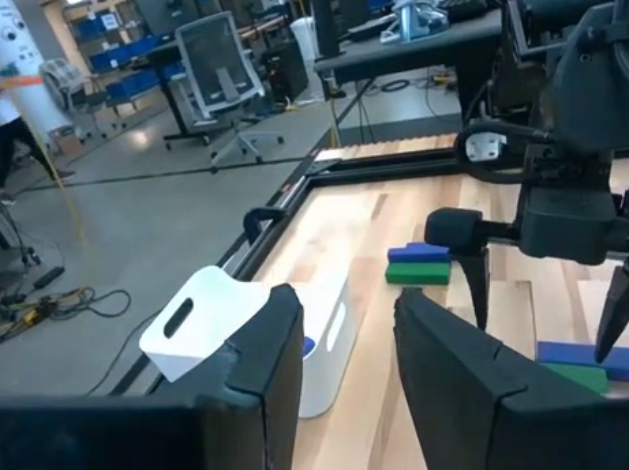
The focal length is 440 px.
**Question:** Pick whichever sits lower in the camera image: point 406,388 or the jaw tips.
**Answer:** Point 406,388

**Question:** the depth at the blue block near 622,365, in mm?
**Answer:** 350mm

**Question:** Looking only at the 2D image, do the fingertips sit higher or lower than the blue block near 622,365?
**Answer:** Higher

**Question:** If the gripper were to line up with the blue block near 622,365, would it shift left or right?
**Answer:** Right

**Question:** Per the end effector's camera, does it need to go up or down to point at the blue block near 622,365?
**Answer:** Down

